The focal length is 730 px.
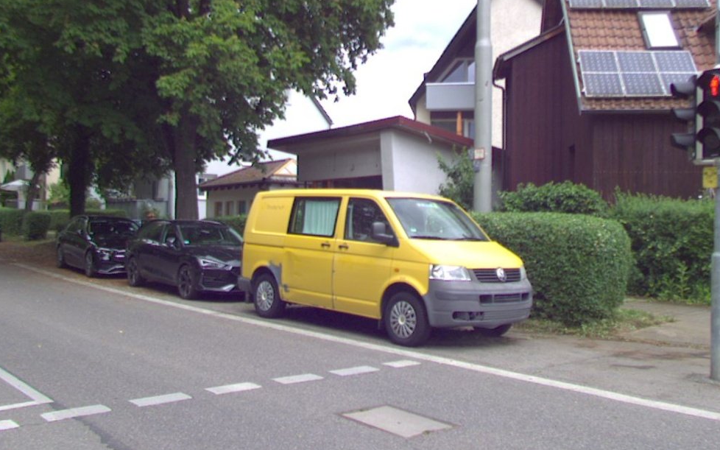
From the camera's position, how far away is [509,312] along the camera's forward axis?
29.2ft

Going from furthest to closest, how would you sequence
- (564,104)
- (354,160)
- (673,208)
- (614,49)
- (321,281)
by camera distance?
(354,160)
(564,104)
(614,49)
(673,208)
(321,281)

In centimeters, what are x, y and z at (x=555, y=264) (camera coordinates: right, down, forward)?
(281, 54, 1058)

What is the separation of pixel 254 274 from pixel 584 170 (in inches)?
348

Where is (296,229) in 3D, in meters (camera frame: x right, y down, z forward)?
(-0.94, 0.07, 10.82)

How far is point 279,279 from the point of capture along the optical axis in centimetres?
1087

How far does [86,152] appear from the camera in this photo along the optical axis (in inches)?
1151

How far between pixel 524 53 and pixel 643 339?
37.8ft

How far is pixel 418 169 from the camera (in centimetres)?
2129

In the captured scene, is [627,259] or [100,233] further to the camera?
[100,233]

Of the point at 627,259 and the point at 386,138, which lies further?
the point at 386,138

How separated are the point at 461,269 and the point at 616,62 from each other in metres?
9.16

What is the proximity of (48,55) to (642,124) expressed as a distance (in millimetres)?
14769

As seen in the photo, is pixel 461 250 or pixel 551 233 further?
pixel 551 233

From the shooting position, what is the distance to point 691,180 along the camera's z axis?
1542 cm

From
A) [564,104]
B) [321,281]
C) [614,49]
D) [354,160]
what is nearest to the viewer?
[321,281]

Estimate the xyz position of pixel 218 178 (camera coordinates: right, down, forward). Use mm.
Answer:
(-7045, -2247, 36297)

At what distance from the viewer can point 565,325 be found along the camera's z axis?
10.6 m

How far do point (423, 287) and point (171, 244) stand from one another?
686 cm

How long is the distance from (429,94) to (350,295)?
25421 mm

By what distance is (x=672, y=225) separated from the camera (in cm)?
1387

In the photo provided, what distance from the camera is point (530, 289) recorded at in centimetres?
914

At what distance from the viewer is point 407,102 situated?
34767 mm
